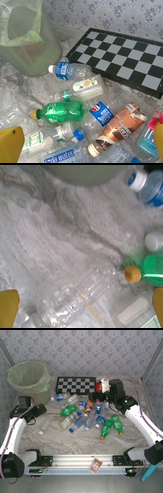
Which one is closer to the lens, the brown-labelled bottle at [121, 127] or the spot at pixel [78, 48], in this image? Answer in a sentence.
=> It's the brown-labelled bottle at [121, 127].
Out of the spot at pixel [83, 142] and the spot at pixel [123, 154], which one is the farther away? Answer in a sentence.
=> The spot at pixel [83, 142] lies farther out.
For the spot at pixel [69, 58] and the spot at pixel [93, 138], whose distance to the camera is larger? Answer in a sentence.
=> The spot at pixel [69, 58] is more distant.
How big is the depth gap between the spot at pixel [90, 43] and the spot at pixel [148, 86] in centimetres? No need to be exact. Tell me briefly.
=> 16 cm.
